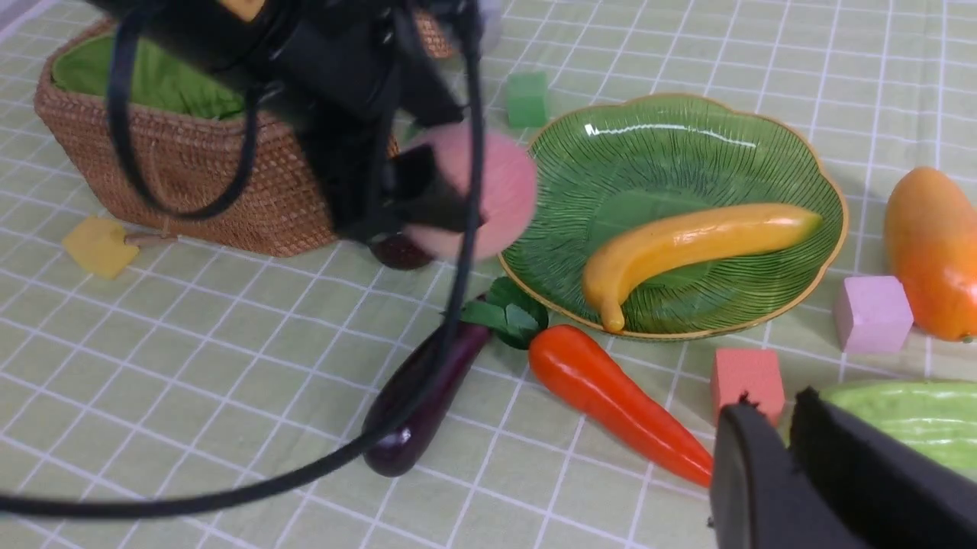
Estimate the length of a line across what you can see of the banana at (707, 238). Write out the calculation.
Actual span ≈ 15.3 cm
Endpoints: (585, 300), (780, 203)
Span in the image = √((780 − 585)² + (300 − 203)²) = 218 px
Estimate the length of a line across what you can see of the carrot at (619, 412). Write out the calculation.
Actual span ≈ 3.3 cm
Endpoints: (606, 429), (641, 388)
Span in the image = √((641 − 606)² + (429 − 388)²) = 54 px
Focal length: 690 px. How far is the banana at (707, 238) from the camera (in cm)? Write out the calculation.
Depth = focal length × actual span ÷ span in the image = 690 × 15.3 ÷ 218 = 48.4 cm
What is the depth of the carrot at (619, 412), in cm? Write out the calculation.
Depth = focal length × actual span ÷ span in the image = 690 × 3.3 ÷ 54 = 42.2 cm
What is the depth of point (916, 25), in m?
0.67
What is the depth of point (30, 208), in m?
0.67
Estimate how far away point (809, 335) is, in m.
0.47
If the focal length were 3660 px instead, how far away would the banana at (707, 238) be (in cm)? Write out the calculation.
Depth = focal length × actual span ÷ span in the image = 3660 × 15.3 ÷ 218 = 256.9 cm
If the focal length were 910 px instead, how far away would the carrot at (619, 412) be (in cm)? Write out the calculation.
Depth = focal length × actual span ÷ span in the image = 910 × 3.3 ÷ 54 = 55.6 cm
